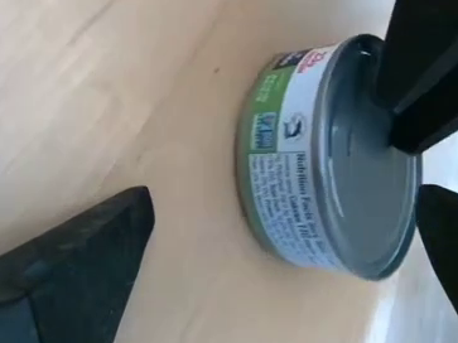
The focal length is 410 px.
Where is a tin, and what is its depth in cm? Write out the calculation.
Pixel: (331, 160)
Endpoints: (297, 52), (353, 273)
Size in the image = sqrt((353 - 297)^2 + (273 - 52)^2) = 228 px
Actual size ≈ 7.1 cm
Distance from the camera = focal length * actual size / size in the image = 410 * 7.1 / 228 = 12.8 cm
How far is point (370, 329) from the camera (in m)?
0.195
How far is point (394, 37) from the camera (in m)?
0.129
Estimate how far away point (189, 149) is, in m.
0.114
